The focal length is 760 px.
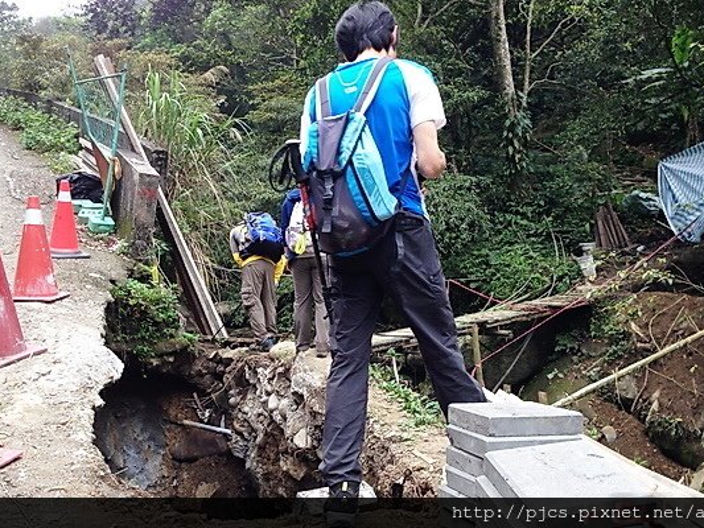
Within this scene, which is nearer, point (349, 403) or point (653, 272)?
point (349, 403)

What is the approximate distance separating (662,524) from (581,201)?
1008cm

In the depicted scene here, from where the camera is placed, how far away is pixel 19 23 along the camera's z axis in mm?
24611

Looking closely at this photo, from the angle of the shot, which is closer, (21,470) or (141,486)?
(21,470)

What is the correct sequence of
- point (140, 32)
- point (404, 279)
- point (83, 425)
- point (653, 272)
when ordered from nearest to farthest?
1. point (404, 279)
2. point (83, 425)
3. point (653, 272)
4. point (140, 32)

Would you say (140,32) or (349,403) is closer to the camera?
(349,403)

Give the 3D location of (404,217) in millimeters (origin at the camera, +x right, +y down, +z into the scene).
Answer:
(207, -183, 2979)

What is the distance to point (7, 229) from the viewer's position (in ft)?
25.2

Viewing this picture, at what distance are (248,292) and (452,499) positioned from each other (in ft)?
16.1

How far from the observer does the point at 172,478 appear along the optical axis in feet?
21.5

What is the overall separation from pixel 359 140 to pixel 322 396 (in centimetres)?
307

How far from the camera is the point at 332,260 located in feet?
10.1

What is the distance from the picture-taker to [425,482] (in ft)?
13.1

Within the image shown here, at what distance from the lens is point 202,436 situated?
715 centimetres

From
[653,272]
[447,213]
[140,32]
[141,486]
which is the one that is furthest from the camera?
[140,32]

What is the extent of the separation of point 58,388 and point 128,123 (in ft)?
16.6

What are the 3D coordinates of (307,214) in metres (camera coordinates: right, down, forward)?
(-0.18, -0.20, 3.05)

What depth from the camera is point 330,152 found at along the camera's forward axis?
2856 millimetres

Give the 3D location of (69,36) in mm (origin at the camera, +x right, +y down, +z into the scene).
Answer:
(-6366, -5133, 17345)

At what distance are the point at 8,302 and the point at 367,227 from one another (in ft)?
8.91

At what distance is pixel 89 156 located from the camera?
10.5 metres

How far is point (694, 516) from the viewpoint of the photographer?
213 cm

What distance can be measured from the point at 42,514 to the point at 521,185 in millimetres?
10041
